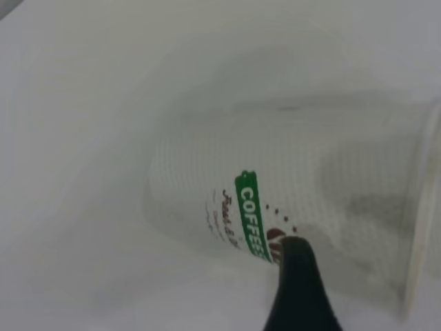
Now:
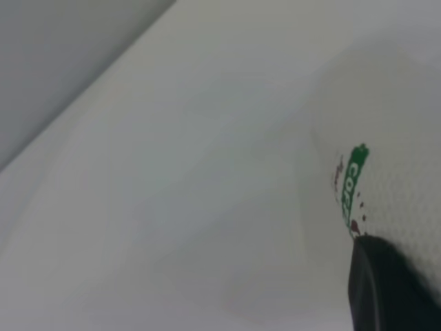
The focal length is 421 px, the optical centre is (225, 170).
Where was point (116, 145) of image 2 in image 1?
out of view
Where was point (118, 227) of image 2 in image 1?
out of view
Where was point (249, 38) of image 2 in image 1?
[97, 51]
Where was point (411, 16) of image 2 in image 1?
[240, 41]
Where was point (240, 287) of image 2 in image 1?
[100, 299]
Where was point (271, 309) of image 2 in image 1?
[132, 315]
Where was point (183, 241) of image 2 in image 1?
[37, 259]
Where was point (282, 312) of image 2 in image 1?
[142, 317]
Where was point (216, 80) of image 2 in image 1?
[65, 91]
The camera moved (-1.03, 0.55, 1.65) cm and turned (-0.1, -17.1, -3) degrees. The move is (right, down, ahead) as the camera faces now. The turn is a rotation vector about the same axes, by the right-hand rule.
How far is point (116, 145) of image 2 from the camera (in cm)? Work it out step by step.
Same point in image 1: out of view, so can't triangulate
Depth ≈ 37.5 cm
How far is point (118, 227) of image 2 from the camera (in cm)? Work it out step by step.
Same point in image 1: out of view, so can't triangulate
Depth ≈ 36.3 cm
